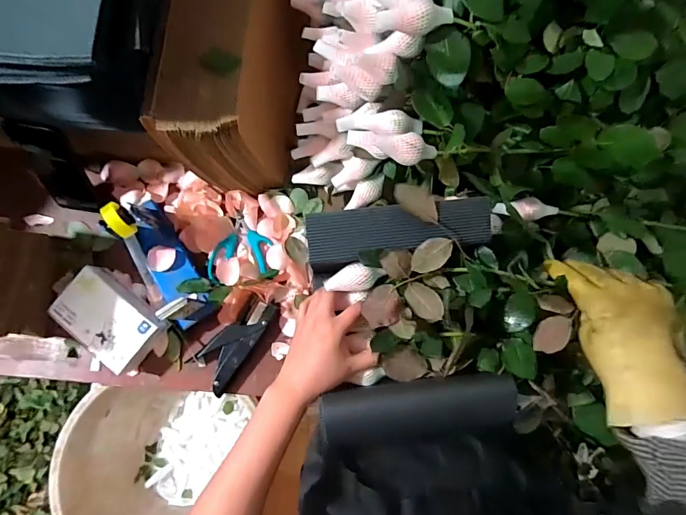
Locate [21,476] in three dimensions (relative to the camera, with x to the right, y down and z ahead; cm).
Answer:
(-111.7, 76.2, 133.3)

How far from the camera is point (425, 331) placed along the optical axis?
47.4cm

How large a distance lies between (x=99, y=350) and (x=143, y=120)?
328mm

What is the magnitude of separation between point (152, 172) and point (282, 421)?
1.543ft

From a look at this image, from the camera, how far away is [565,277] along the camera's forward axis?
1.302 ft

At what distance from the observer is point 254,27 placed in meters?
0.494

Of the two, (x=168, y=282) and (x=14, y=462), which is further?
(x=14, y=462)

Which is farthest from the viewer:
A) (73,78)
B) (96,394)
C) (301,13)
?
(96,394)

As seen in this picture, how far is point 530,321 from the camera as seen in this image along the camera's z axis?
399mm

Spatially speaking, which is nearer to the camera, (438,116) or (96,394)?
(438,116)

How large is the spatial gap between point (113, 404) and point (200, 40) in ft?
3.711

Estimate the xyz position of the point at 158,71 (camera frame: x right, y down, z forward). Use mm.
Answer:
(-213, -215, 443)

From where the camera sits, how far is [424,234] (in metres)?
0.428

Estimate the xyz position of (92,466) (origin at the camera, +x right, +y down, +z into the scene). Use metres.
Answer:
(-0.721, 0.601, 1.104)

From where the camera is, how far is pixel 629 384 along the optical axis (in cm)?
33.3

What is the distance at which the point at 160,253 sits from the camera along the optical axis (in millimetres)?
584

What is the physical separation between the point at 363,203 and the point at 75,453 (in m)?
1.104

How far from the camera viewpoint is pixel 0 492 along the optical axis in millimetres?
1348

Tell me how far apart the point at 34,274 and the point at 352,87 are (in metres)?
0.521

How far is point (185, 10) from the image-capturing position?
18.25 inches

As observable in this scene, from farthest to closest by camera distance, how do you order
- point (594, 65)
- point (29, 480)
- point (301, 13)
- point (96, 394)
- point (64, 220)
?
point (29, 480) > point (96, 394) > point (64, 220) > point (301, 13) > point (594, 65)

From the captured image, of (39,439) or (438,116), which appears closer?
(438,116)

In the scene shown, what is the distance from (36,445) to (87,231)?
1.223 meters
